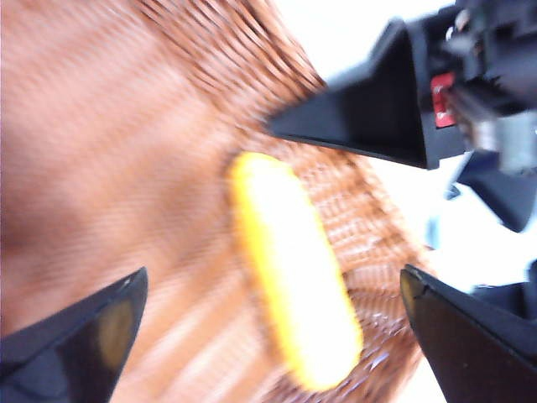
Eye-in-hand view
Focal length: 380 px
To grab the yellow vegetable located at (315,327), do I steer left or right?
Right.
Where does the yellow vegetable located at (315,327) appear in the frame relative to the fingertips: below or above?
Below.
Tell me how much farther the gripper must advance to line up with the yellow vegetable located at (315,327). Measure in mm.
About 81 mm.
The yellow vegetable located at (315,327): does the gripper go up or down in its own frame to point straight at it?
Down.
